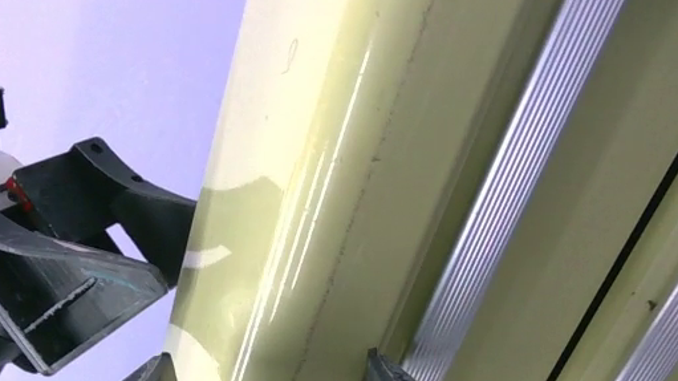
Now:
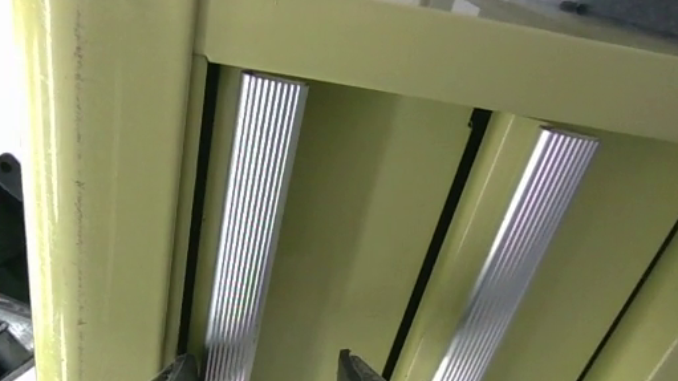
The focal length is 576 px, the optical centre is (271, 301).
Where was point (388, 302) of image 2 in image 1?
[664, 138]
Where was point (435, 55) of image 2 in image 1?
out of view
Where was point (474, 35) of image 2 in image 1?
out of view
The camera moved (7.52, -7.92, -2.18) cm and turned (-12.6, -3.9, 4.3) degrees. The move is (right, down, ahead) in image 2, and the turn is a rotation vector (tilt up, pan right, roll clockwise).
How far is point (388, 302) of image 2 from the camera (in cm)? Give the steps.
In image 1: (664, 138)
Lens distortion: small
Corrected for the turn = (664, 138) rotated by (12.6, 3.9, -4.3) degrees = (749, -61)
Disparity in y = -61 - 302 = -363 px
Pixels from centre = -61 - 301 = -362 px
Depth = (focal length * move down - pixels from centre * move ahead) / disparity = (576 * (-7.92) - (-362) * (-2.18)) / (-363) = (-4561.92 - 789.16) / (-363) = -5351.08 / (-363) = 14.7 cm
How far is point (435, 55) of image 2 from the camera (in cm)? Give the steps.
In image 1: out of view, so can't triangulate
Depth by eye ≈ 10.2 cm
